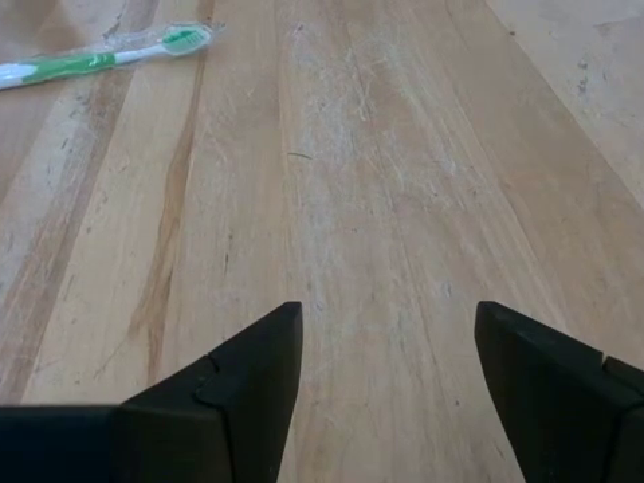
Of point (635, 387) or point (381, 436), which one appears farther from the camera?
point (381, 436)

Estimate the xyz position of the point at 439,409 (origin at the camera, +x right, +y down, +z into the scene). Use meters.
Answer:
(0.035, 0.050, 0.128)

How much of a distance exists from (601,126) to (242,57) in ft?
0.69

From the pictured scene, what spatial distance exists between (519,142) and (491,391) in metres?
0.14

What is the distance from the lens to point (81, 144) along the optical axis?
0.800ft

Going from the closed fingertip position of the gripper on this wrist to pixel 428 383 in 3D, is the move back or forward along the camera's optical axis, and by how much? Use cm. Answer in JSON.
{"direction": "forward", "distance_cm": 2.5}

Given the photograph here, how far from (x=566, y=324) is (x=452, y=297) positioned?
37 mm

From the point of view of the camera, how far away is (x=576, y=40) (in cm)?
23.7

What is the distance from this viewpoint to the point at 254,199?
0.20 metres

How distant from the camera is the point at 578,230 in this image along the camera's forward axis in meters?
0.16

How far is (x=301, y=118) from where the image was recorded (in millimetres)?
229

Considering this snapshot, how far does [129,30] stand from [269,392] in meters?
0.34

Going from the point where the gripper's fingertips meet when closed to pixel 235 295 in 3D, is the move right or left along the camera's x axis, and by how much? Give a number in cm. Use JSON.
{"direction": "left", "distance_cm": 4.9}

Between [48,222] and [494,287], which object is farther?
[48,222]

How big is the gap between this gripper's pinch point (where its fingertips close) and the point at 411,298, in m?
0.05

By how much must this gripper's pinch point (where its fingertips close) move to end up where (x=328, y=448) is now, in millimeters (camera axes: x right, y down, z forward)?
(-15, 41, 18)

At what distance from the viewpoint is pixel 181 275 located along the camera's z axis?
0.17m

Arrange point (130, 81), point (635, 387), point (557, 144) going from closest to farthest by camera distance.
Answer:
point (635, 387)
point (557, 144)
point (130, 81)

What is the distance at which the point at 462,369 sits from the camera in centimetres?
13.4

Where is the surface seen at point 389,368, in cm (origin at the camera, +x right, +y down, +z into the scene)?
(2.2, 4.1, 13.8)

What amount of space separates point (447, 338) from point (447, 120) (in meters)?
0.12

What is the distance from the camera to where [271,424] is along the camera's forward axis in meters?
0.08

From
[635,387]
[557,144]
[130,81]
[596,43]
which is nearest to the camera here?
[635,387]

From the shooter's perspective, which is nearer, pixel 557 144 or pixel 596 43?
pixel 557 144

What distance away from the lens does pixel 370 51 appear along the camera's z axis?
0.856 ft

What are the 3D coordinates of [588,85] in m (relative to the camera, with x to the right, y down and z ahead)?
(0.135, -0.079, 0.211)

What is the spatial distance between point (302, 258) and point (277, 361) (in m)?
0.09
